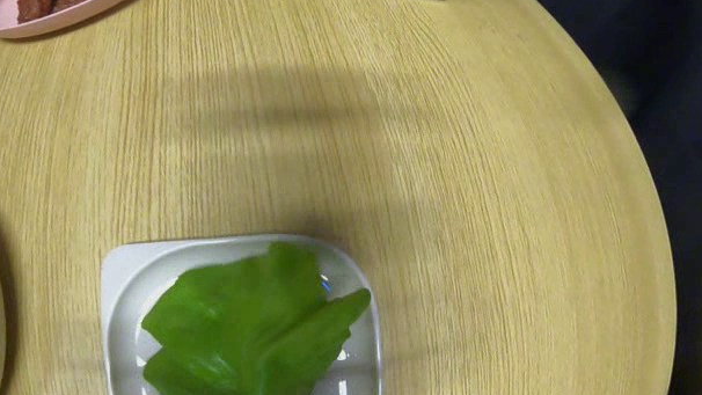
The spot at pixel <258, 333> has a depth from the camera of 142 mm.
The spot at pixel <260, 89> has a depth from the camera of 236 mm.
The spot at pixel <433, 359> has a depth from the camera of 190 mm.
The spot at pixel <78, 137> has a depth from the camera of 199 mm.
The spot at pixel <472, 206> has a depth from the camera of 233 mm.
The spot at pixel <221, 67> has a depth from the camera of 239 mm.
